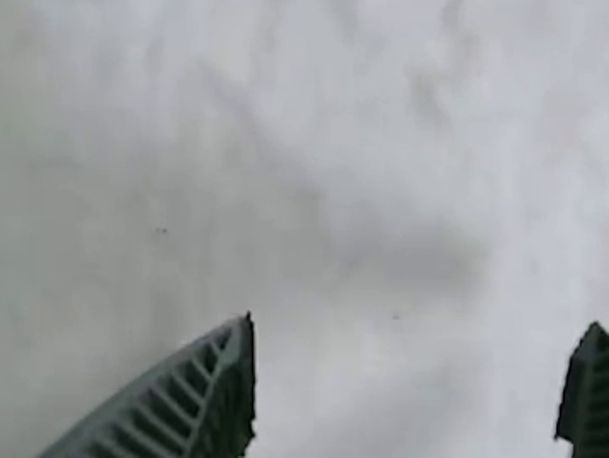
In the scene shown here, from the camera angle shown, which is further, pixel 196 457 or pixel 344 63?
pixel 344 63

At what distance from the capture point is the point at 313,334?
0.451 ft

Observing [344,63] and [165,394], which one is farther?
[344,63]

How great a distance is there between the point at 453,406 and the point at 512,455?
0.045ft

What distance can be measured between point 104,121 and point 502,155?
0.224ft

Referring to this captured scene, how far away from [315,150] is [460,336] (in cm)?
4.1

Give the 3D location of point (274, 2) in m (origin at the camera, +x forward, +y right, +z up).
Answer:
(0.127, -0.005, 0.038)

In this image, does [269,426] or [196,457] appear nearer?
[196,457]

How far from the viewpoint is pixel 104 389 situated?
0.143m

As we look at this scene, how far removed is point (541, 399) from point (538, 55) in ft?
0.193

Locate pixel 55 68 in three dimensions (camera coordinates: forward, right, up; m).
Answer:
(0.132, -0.043, 0.028)

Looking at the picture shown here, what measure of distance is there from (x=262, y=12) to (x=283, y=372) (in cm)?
6.3

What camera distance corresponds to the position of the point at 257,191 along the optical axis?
0.438 feet

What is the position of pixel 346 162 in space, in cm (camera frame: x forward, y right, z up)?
(13.1, 0.7, 1.1)

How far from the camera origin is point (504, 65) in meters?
0.126

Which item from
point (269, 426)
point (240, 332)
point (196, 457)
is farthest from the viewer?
point (269, 426)

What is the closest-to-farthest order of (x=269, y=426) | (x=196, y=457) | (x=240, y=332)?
(x=196, y=457) → (x=240, y=332) → (x=269, y=426)

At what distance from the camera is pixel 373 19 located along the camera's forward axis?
0.126 m

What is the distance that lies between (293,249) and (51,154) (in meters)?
0.046

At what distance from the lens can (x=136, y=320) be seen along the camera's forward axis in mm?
140

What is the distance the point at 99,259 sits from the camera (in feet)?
0.453

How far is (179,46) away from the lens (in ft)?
0.425

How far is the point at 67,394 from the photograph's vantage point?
0.471 feet
